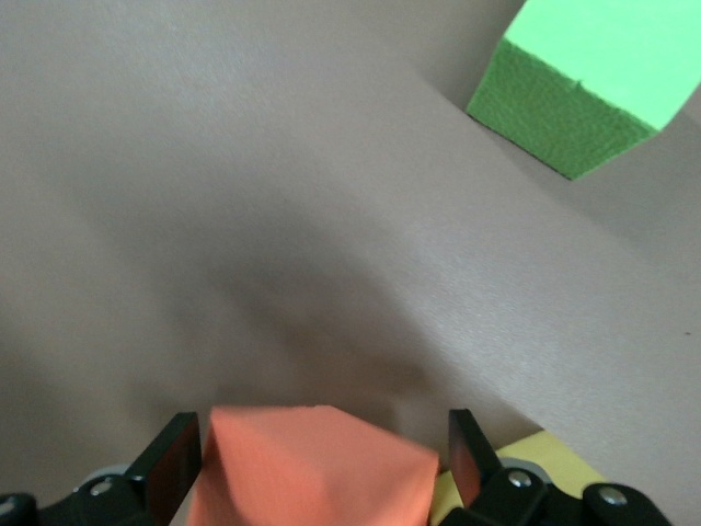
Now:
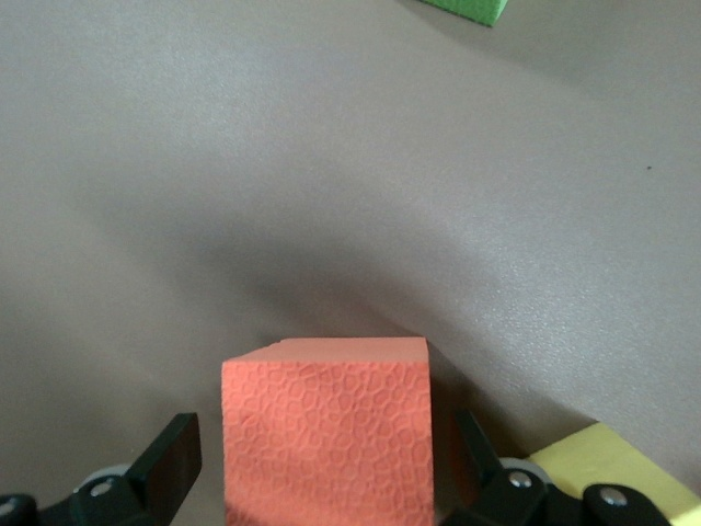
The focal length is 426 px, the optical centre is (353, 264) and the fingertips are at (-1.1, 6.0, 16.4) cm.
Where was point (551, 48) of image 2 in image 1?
[620, 211]
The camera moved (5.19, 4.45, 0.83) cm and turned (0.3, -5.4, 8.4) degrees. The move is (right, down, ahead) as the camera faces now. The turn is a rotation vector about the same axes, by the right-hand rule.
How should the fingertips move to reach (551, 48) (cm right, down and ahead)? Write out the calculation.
Match in image 1: (620, 211)
Lens distortion: small
With the camera's turn undone = (620, 211) rotated by (-0.3, 5.4, -8.4) degrees = (668, 166)
Shift in y = 166 - 48 = 118 px
Pixels from centre = 166 - 264 = -98 px
Depth = (focal length * move down - pixels from centre * move ahead) / shift = (426 * 4.45 - (-98) * 0.83) / 118 = (1895.7 - (-81.34)) / 118 = 1977.04 / 118 = 16.8 cm
Right of the camera = (x - centre x) * depth / focal length = (551 - 353) * 16.8 / 426 = 7.8 cm
Down from the camera = (y - centre y) * depth / focal length = (48 - 264) * 16.8 / 426 = -8.5 cm
Offset = (right, down, depth) - fingertips = (7.8, -8.5, 16.8) - (-1.1, 6.0, 16.4) = (8.9, -14.5, 0.4) cm
Is that point where the fingertips would close? no
